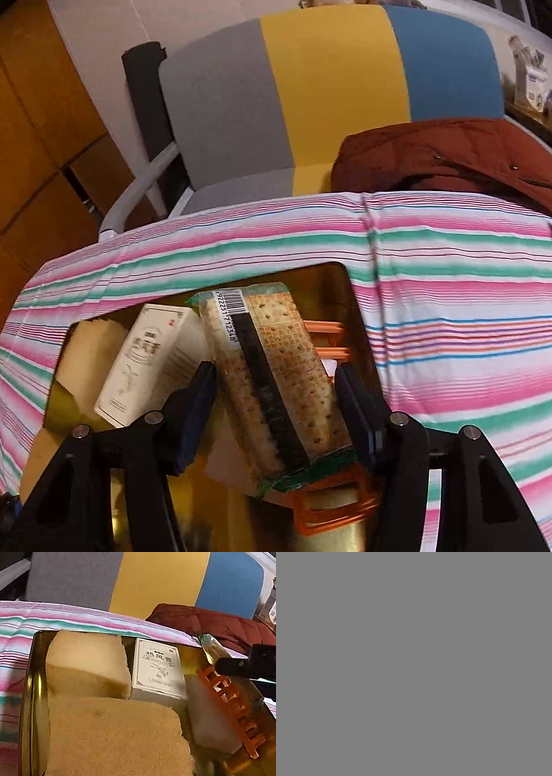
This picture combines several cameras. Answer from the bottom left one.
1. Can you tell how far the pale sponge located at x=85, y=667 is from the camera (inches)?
6.7 inches
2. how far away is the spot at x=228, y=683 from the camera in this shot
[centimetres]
22.8 centimetres
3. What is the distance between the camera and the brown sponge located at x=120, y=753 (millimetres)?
93 millimetres
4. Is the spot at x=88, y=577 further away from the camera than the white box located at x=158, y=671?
yes
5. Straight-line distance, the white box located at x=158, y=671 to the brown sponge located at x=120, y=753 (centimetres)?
11.9 centimetres
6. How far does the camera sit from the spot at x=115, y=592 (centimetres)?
87.7 centimetres
